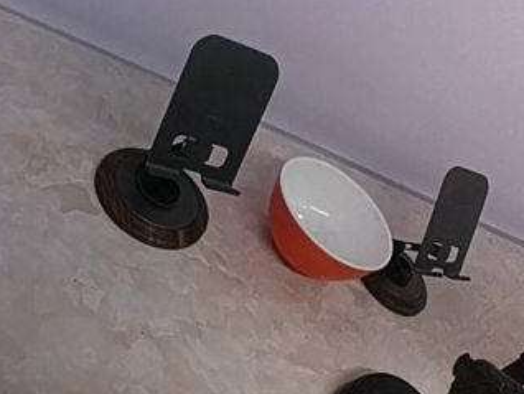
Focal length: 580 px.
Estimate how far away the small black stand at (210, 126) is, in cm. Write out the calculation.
Real size: about 15.4 cm
Edge pixels: (126, 232), (268, 54)
Size in the image = sqrt((268 - 126)^2 + (232 - 54)^2) = 228 px
Distance = focal length * real size / size in the image = 580 * 15.4 / 228 = 39.2 cm
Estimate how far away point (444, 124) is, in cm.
67.2
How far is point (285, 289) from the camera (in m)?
0.431
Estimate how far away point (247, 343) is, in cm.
37.4
